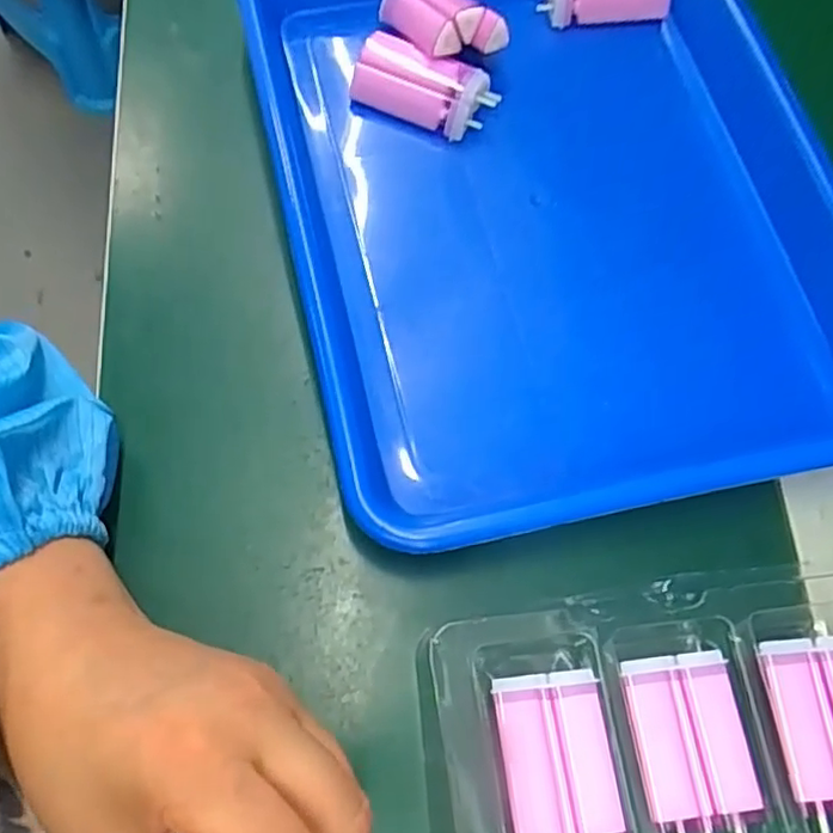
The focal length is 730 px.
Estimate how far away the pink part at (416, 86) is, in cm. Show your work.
Edge pixels: (359, 51), (497, 105)
True span: about 7.5 cm
Span in the image = sqrt((497 - 359)^2 + (105 - 51)^2) = 148 px
Depth = focal length * true span / span in the image = 730 * 7.5 / 148 = 37.0 cm
